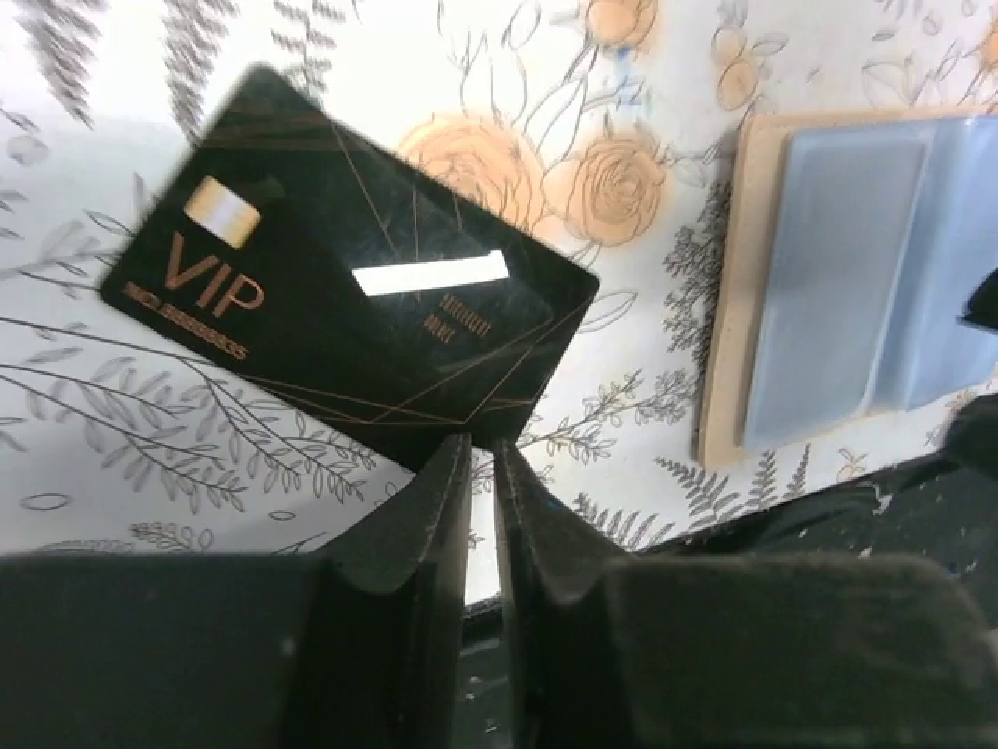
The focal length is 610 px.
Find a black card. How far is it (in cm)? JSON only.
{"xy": [303, 258], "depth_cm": 12.6}
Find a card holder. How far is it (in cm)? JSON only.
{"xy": [884, 248], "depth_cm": 18.5}
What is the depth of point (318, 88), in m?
0.12
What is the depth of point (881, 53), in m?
0.17
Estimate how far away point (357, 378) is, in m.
0.14
